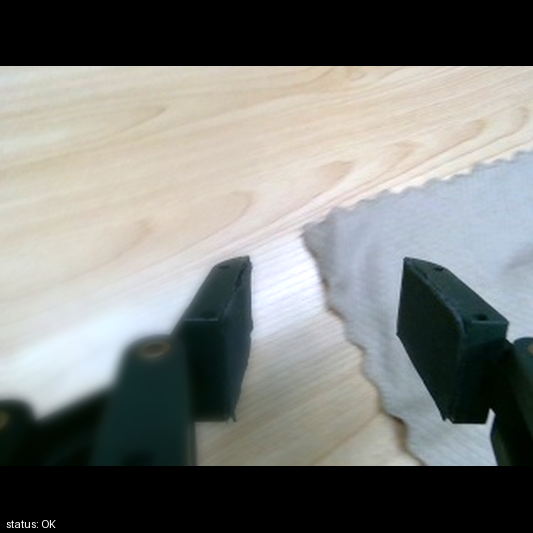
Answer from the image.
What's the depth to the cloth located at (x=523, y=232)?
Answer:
15.5 cm
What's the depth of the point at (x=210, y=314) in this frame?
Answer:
7.4 cm
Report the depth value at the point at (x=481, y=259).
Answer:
14.8 cm
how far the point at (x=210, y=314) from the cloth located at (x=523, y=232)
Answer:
15.2 cm
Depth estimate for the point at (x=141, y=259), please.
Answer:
14.0 cm
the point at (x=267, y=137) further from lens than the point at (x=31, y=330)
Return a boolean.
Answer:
true
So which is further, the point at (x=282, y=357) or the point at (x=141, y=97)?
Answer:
the point at (x=141, y=97)
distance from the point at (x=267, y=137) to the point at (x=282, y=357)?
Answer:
10.3 cm
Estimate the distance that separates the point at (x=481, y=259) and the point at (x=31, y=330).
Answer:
17.1 cm
